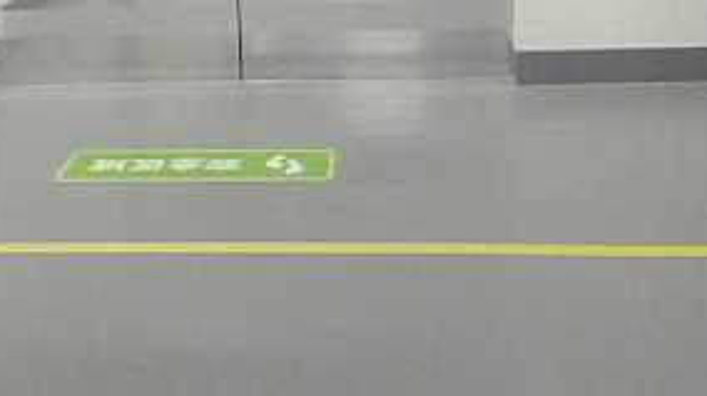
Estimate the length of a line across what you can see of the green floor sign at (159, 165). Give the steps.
True size ≈ 72.6 cm
Endpoints: (65, 165), (334, 165)
Size in the image = 334 − 65 = 269 px
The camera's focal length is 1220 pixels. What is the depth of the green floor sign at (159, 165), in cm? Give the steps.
Depth = focal length × true size ÷ size in the image = 1220 × 72.6 ÷ 269 = 329.3 cm
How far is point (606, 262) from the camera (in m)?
2.503
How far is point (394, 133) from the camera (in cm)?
342.7
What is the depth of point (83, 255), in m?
2.694
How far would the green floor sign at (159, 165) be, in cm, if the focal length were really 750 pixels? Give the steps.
Depth = focal length × true size ÷ size in the image = 750 × 72.6 ÷ 269 = 202.4 cm
